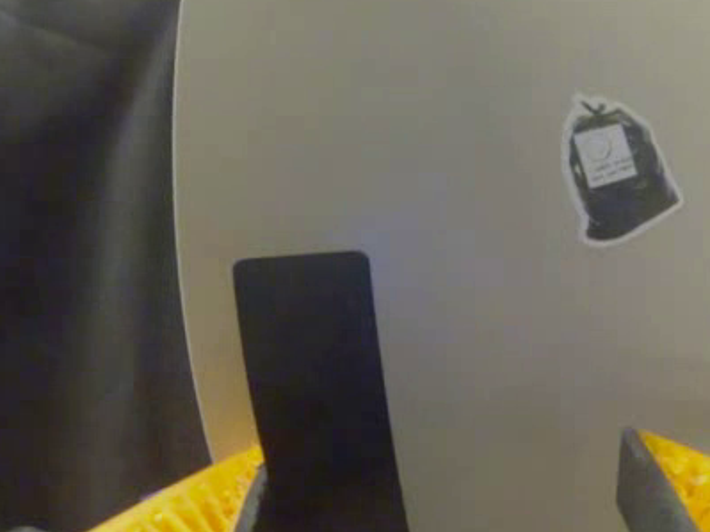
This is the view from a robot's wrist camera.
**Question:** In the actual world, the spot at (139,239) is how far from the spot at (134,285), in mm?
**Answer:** 87 millimeters

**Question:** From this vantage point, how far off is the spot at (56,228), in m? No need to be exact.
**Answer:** 0.79 meters

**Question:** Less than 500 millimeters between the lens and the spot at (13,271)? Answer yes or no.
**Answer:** no

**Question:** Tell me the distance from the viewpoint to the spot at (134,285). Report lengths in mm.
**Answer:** 901 millimeters

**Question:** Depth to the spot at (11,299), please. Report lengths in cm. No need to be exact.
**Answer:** 72 centimeters

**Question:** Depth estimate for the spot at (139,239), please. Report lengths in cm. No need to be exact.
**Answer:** 92 centimeters

